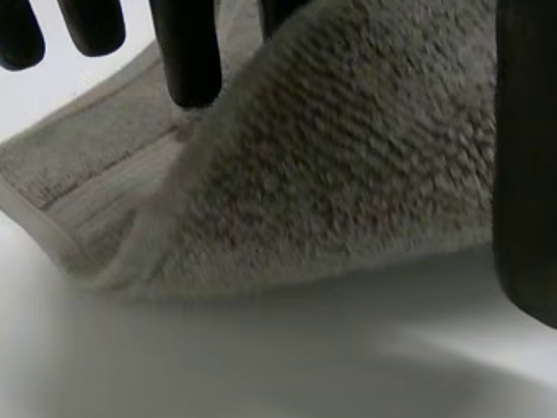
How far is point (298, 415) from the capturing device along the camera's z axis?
24.6cm

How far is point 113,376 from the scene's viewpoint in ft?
0.870

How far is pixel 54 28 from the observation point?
541mm

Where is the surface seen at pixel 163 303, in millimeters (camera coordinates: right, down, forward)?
(-53, 43, 292)

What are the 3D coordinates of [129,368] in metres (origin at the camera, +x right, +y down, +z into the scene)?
(-0.063, 0.067, 0.267)

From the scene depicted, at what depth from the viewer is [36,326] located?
0.289m

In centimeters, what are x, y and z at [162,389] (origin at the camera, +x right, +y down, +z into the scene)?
(-4.7, 7.4, 25.9)

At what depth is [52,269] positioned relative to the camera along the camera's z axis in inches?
12.37

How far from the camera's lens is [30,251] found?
1.067ft

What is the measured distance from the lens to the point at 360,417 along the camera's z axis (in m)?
0.244

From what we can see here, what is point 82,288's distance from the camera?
30.1cm

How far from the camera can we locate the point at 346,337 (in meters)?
0.272
